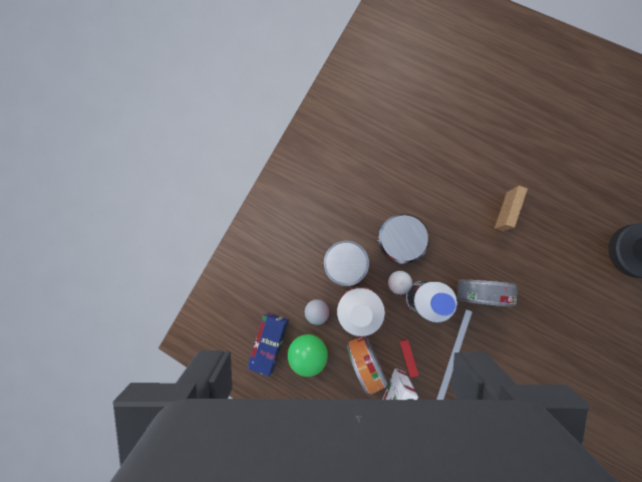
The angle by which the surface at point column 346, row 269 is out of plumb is 90°.
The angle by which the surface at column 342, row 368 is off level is 0°.
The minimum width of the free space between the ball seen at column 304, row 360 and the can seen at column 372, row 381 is 4 centimetres.
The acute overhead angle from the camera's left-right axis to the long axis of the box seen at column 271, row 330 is 74°.
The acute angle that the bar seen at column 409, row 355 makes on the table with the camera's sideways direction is 75°.
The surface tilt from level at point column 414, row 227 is 0°.
